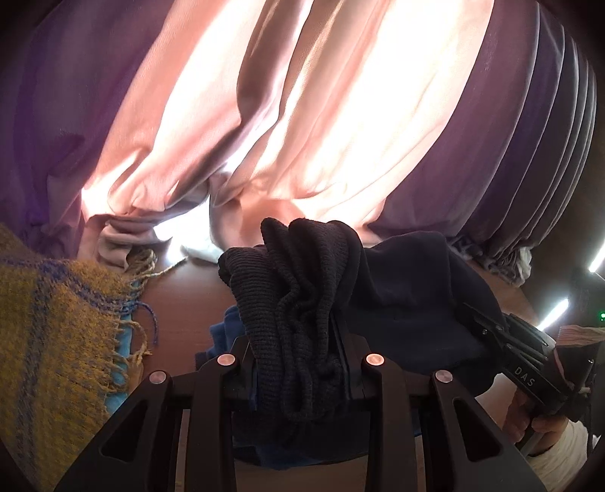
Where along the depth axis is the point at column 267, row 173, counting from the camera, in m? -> 0.234 m
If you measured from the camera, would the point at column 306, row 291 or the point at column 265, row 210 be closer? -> the point at column 306, row 291
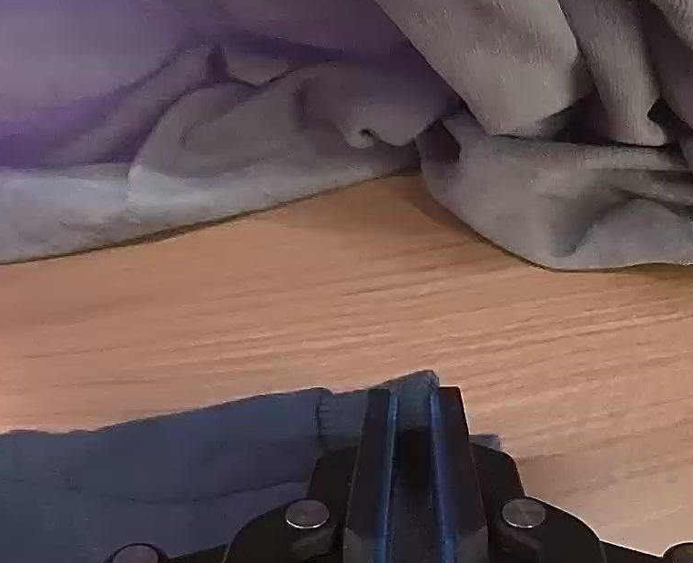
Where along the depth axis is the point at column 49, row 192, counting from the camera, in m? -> 0.256 m
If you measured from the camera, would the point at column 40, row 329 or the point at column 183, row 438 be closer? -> the point at column 183, row 438
